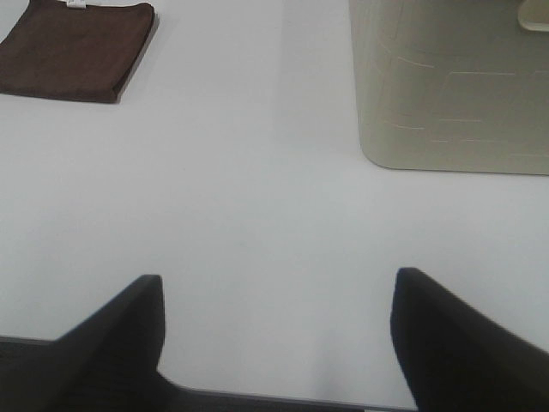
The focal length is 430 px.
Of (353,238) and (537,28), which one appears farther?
(353,238)

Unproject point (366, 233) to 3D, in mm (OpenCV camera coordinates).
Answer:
(78, 36, 366)

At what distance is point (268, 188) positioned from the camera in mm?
396

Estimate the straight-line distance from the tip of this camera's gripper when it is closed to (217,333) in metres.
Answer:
0.216

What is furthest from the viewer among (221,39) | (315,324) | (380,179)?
(221,39)

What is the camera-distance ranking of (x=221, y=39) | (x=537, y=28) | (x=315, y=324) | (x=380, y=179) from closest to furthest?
(x=537, y=28) → (x=315, y=324) → (x=380, y=179) → (x=221, y=39)

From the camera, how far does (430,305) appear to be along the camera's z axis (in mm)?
96

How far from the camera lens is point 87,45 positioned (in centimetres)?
50.8

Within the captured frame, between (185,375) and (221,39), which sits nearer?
(185,375)

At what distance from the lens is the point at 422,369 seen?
10.1cm

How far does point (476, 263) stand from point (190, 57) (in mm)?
376

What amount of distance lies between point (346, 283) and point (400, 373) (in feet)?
0.239

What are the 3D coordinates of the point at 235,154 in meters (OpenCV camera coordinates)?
(-0.039, -0.037, 0.421)

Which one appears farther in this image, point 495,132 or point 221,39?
point 221,39

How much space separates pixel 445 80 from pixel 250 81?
0.235 meters

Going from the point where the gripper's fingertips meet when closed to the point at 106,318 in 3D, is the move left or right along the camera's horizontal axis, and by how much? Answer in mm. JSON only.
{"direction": "left", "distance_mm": 36}

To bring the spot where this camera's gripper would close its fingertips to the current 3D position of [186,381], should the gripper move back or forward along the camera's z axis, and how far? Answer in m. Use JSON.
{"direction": "forward", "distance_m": 0.180}

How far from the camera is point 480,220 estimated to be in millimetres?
372

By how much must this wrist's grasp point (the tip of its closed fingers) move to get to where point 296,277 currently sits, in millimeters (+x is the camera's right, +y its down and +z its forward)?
(17, 38, 223)

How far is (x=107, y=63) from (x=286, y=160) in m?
0.240

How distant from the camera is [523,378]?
0.068 m

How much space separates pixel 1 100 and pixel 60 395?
501 millimetres

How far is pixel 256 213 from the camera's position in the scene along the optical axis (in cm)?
38.1

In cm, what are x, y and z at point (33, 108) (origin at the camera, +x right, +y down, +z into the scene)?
(-25.8, -8.8, 46.3)

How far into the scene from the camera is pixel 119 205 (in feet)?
1.272

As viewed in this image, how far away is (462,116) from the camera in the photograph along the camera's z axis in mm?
335

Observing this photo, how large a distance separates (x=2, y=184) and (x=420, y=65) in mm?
378
